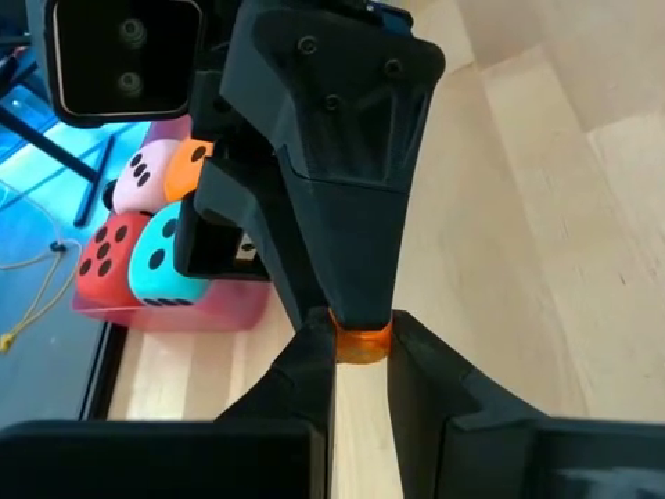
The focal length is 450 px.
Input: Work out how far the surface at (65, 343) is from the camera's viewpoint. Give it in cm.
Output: Approximately 205.3 centimetres
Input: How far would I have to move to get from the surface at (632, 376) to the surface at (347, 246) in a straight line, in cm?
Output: Approximately 19.5 centimetres
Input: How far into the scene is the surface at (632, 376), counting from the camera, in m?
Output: Approximately 0.227 metres
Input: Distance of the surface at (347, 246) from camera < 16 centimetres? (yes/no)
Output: Yes
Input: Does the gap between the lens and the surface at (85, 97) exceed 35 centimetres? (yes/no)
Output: No
